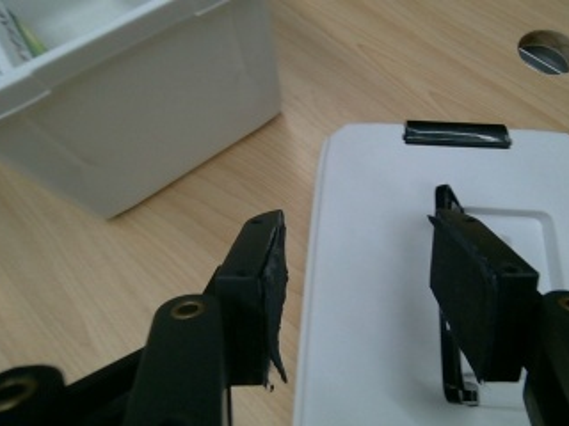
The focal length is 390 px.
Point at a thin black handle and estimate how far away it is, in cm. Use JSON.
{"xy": [445, 199], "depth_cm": 23.1}
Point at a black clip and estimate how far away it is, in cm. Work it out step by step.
Pixel: (457, 134)
Opposite edges: (404, 132), (509, 137)
Span in the image = √((509 − 404)² + (137 − 132)²) = 105 px
Actual span ≈ 6.7 cm
Depth = focal length × actual span / span in the image = 390 × 6.7 / 105 = 24.9 cm
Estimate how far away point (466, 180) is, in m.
0.240
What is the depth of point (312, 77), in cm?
31.0
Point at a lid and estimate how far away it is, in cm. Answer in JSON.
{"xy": [379, 220], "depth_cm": 23.1}
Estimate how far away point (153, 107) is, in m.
0.206
